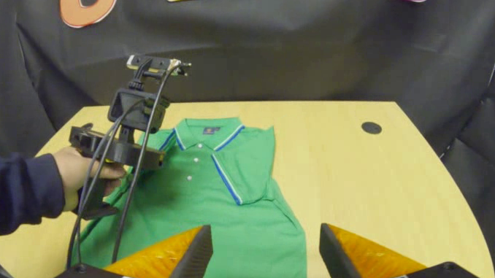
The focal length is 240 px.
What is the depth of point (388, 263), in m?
0.084
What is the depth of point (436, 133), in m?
0.733
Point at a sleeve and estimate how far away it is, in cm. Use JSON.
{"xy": [244, 160], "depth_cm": 47.9}
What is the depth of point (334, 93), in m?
0.677
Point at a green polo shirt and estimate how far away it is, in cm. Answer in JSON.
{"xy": [212, 189], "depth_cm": 41.3}
